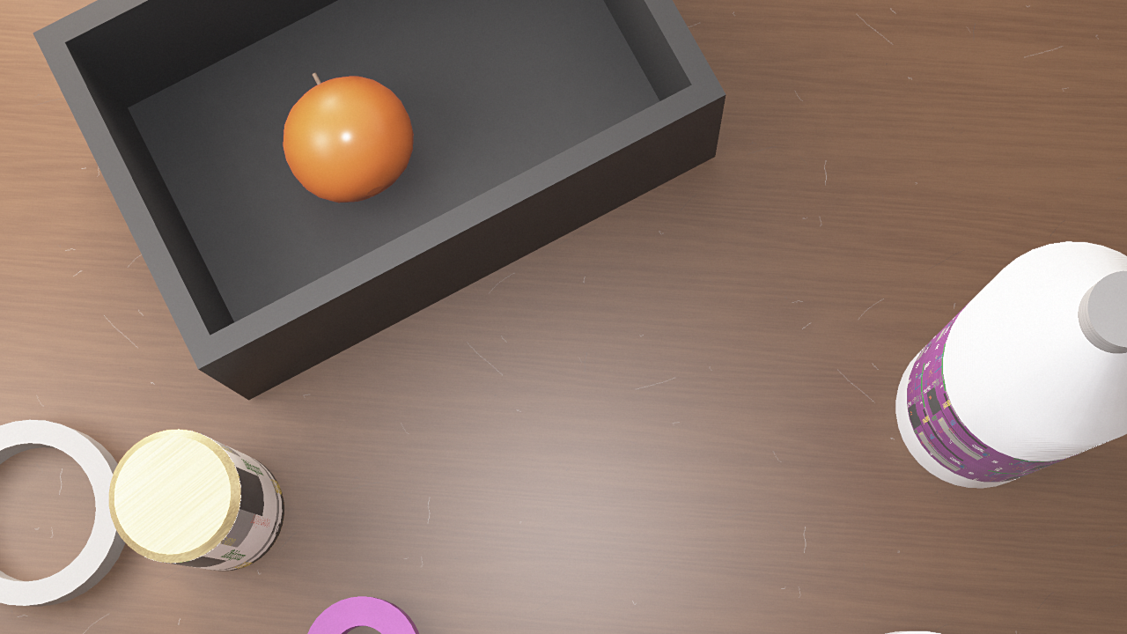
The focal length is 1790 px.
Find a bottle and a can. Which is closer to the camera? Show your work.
Bottle: at (1023, 370), depth ≈ 74.4 cm
Can: at (195, 502), depth ≈ 88.1 cm
Depths: 74.4 < 88.1
Closer to the camera: bottle
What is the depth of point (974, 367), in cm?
77.5
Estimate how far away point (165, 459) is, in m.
0.885
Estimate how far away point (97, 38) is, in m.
0.941
